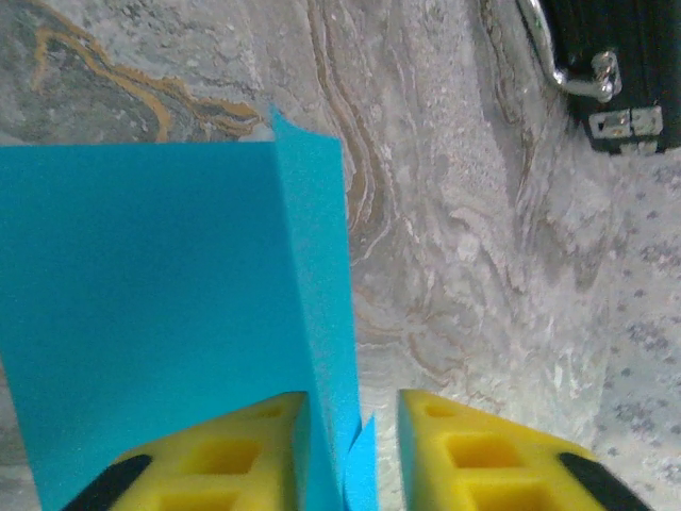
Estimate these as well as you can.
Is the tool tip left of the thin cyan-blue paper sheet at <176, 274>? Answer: No
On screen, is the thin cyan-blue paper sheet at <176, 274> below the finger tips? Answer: No
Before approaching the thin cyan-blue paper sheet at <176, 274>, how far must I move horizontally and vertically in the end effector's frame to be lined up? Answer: Left by 4.2 cm; up by 2.5 cm
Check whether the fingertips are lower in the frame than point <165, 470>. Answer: No
